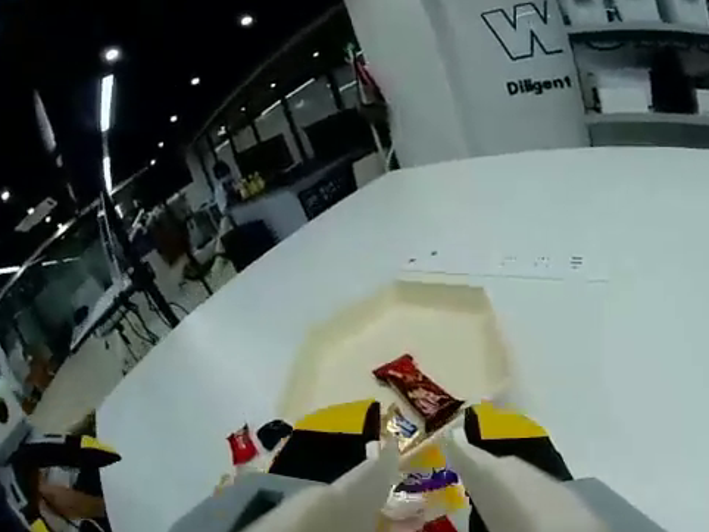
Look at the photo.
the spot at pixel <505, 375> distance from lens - 18.8 cm.
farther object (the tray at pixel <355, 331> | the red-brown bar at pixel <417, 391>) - The tray.
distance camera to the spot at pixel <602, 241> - 29.9 cm.
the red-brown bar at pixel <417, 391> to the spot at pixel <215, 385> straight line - 29.1 cm.
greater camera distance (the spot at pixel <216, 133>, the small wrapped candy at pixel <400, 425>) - The spot at pixel <216, 133>.
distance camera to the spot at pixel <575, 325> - 22.5 cm.
